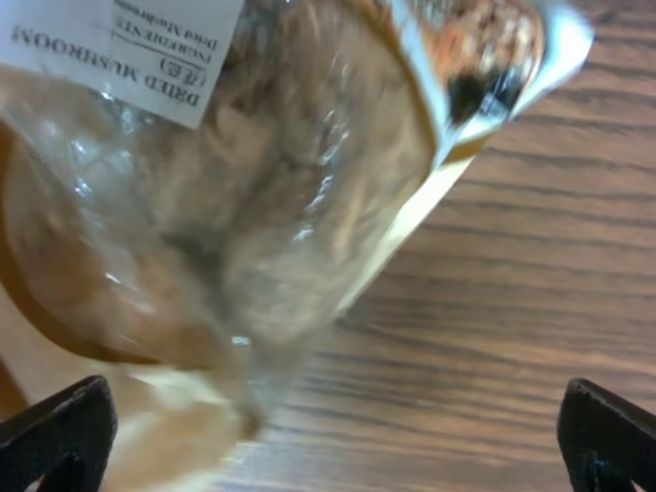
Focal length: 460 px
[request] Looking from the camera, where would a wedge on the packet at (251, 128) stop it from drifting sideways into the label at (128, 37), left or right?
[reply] left
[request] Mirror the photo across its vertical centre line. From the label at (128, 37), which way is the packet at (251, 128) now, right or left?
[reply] left
